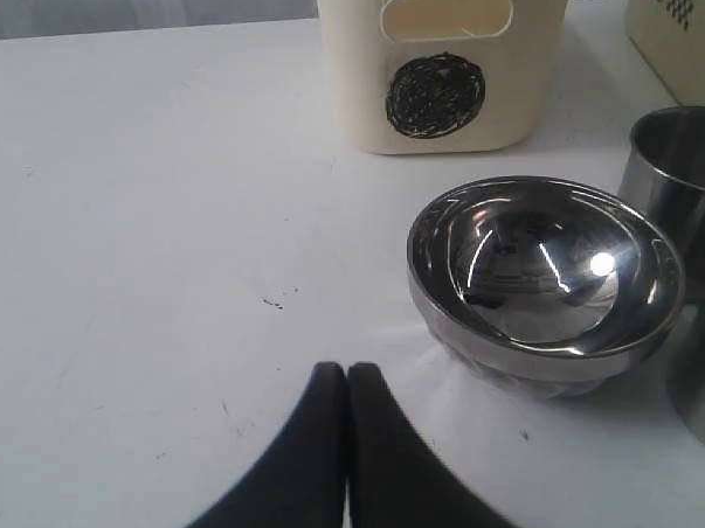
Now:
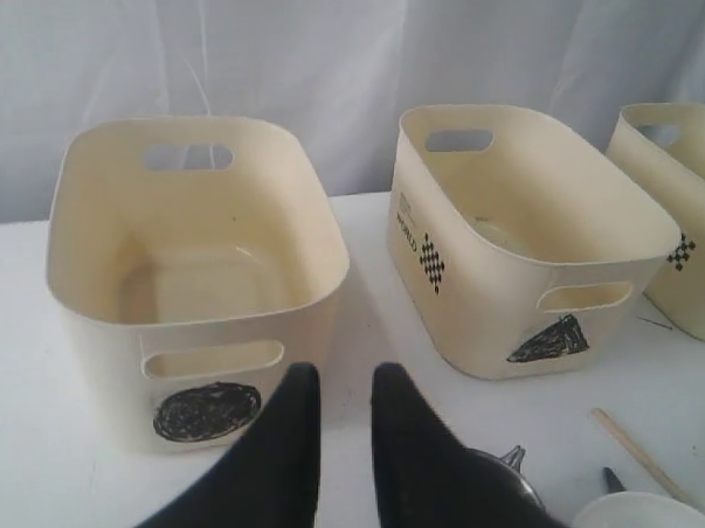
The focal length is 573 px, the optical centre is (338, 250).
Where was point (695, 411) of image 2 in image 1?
out of view
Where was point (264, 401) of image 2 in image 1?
[487, 90]
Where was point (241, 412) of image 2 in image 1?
[464, 104]
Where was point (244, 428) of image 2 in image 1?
[466, 128]
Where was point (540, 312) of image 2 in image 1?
out of view
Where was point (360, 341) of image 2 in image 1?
[590, 98]
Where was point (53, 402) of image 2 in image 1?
[300, 121]
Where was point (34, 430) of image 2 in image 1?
[286, 135]
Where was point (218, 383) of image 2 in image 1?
[445, 55]
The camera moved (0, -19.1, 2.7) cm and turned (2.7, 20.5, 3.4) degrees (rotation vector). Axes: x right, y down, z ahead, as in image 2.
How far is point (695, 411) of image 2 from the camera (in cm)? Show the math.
Match in image 1: out of view, so can't triangulate
Depth by eye ~ 48.1 cm
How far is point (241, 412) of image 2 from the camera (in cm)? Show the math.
Match in image 1: (464, 104)
Lens distortion: small
Without the rotation = (464, 104) rotated by (-2.7, -20.5, -3.4) degrees = (248, 133)
Disparity in y = 133 - 412 = -279 px
Pixels from centre = 133 - 250 = -117 px
Depth = (focal length * move down - pixels from centre * move ahead) / disparity = (573 * (-19.1) - (-117) * 2.7) / (-279) = (-10944.3 - (-315.9)) / (-279) = -10628.4 / (-279) = 38.1 cm
